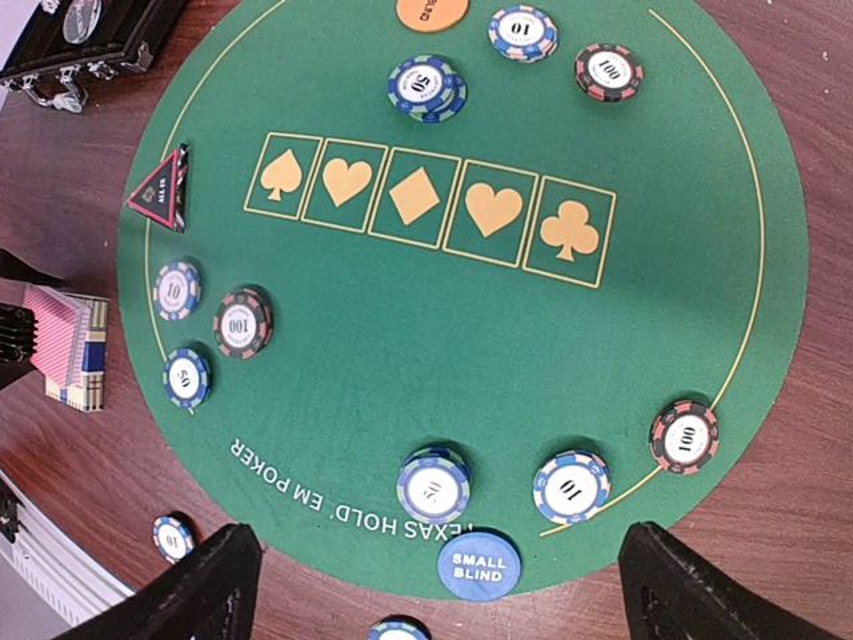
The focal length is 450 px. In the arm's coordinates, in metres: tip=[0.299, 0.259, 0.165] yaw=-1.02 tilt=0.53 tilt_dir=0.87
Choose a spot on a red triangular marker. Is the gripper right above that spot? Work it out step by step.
Red triangular marker: at (157, 199)
Where the gripper would land: (490, 439)
Gap right in the picture ≈ -0.228 m
Gap up in the picture ≈ 0.159 m
Picture right, in the arm's axes = (cos(yaw), sin(yaw)) = (cos(-1.02), sin(-1.02)) = (0.523, -0.852)
Picture up, in the arm's axes = (-sin(yaw), cos(yaw)) = (0.852, 0.523)
Move = gap right * picture right + gap up * picture up = -0.228 * (0.523, -0.852) + 0.159 * (0.852, 0.523) = (0.016, 0.277) m
Goal = tip + move = (0.299, 0.259) + (0.016, 0.277) = (0.315, 0.536) m
Distance to move = sqrt(0.016^2 + 0.277^2) = 0.277 m
Lined up (within 0.02 m)? 0.277 >= 0.02, so no
